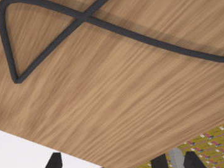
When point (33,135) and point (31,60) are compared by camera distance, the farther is point (33,135).
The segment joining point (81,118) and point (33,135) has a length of 83 mm.
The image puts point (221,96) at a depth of 180 mm.
